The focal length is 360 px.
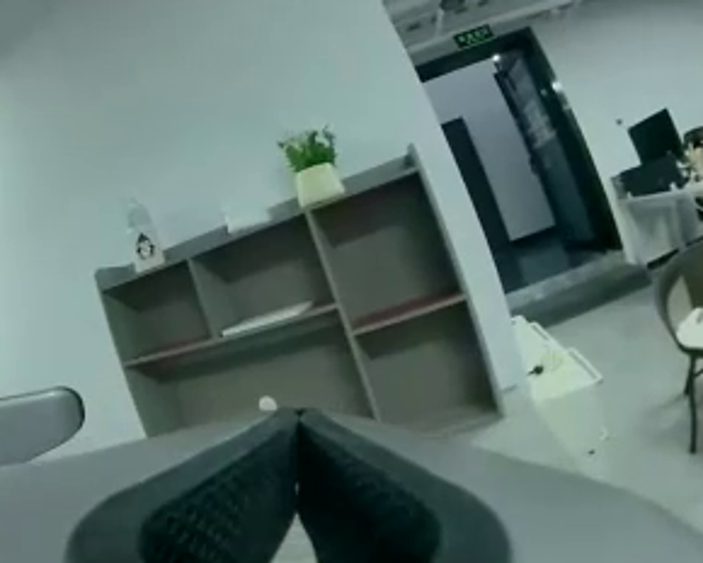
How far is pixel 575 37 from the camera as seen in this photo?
2826mm

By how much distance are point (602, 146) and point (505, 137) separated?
98.0 centimetres

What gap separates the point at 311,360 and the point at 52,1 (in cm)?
167.4

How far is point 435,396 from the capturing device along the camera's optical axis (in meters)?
0.871

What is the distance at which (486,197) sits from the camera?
3607 mm

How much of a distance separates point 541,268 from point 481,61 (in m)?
2.121

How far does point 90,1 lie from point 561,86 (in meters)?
3.629

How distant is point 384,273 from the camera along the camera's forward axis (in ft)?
2.809

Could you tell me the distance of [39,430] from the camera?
0.391 ft

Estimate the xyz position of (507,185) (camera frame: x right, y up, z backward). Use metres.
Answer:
(1.639, 0.958, -3.623)

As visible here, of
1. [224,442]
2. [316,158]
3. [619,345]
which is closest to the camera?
[224,442]

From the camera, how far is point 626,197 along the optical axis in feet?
9.325

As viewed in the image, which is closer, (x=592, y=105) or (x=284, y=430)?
(x=284, y=430)

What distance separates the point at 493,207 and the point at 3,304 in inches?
152.52

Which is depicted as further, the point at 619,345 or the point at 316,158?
the point at 619,345

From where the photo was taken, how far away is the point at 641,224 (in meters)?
2.953

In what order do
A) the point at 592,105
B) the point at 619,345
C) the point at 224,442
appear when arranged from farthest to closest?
the point at 592,105 → the point at 619,345 → the point at 224,442

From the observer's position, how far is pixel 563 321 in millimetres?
2812

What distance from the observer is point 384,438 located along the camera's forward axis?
0.312 ft

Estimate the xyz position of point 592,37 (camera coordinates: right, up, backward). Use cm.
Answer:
(240.8, 223.8, -279.5)

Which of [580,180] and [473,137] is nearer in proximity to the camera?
[580,180]

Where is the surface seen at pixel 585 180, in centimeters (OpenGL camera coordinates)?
(220.9, 88.1, -310.7)

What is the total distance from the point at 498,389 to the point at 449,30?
9.994ft
